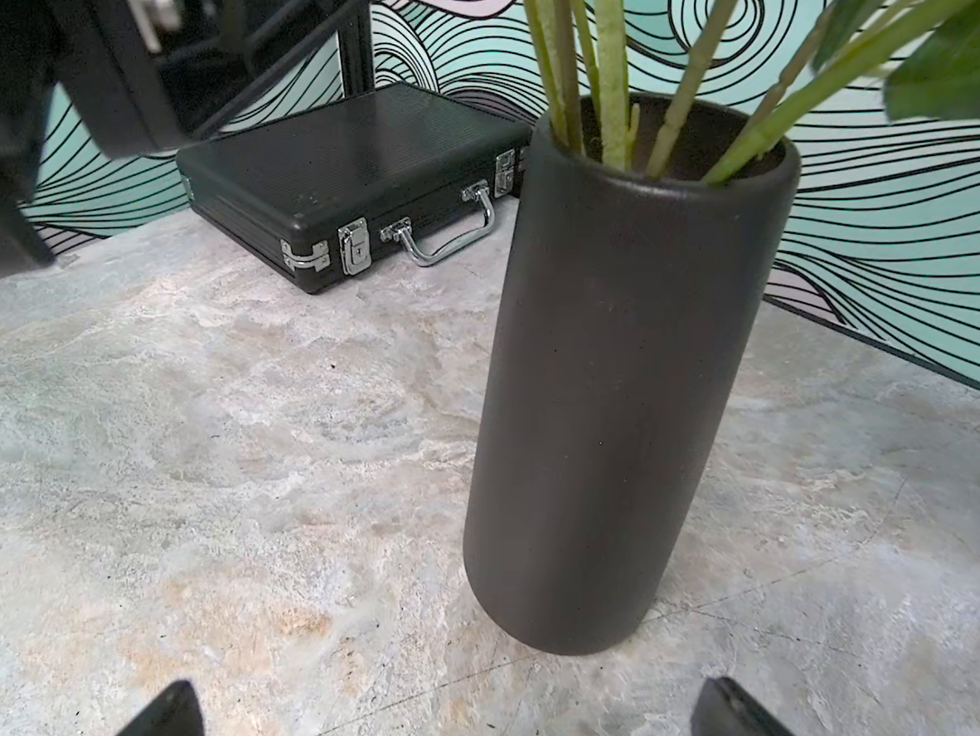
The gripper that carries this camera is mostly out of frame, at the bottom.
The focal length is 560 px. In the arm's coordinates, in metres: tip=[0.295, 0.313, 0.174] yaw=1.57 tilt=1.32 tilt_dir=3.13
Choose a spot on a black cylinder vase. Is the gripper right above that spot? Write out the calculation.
Black cylinder vase: at (619, 384)
Where the gripper would land: below the image
Gap right in the image ≈ 0.055 m
Gap up in the image ≈ 0.092 m
Image right, in the arm's axes = (cos(yaw), sin(yaw)) = (cos(1.57), sin(1.57)) = (0.001, 1.000)
Image up, in the arm's axes = (-sin(yaw), cos(yaw)) = (-1.000, 0.001)
Move = gap right · image right + gap up · image up = 0.055 · (0.001, 1.000) + 0.092 · (-1.000, 0.001) = (-0.092, 0.055) m
Target = tip + move = (0.295, 0.313) + (-0.092, 0.055) = (0.203, 0.368) m
Distance to move = √((-0.092)² + 0.055²) = 0.107 m
Lined up (within 0.02 m)? 0.107 ≥ 0.02, so no
